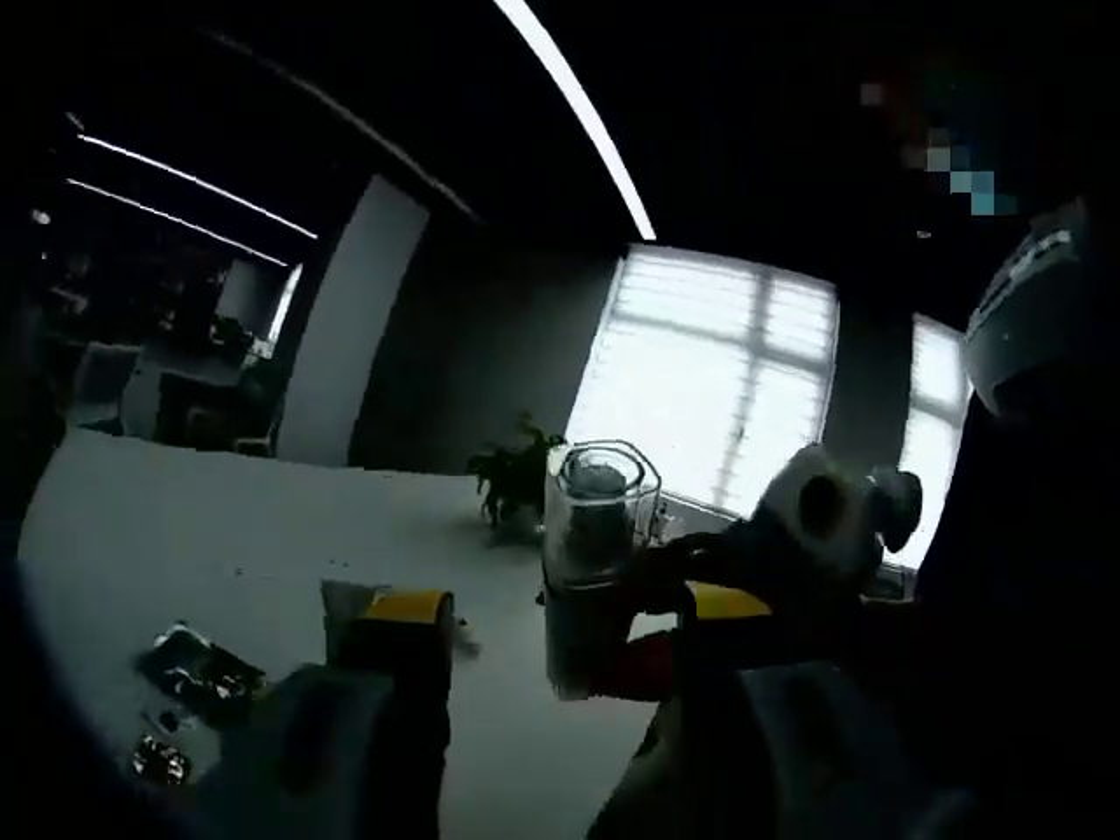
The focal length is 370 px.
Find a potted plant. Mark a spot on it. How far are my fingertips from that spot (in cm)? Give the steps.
Where the fingertips would meet: pixel (560, 563), depth ≈ 12.4 cm
Potted plant: pixel (508, 471), depth ≈ 113.0 cm
Ahead = object depth - fingertip depth = 113.0 - 12.4 = 100.6 cm
Right of the fingertips ≈ -18.0 cm
Down from the fingertips ≈ 10.7 cm
Total distance = √(ahead² + right² + down²) = √(100.6² + (-18.0)² + 10.7²) = 102.8 cm
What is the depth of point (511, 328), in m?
3.08
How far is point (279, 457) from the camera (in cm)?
223.9
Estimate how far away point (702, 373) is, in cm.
247.6
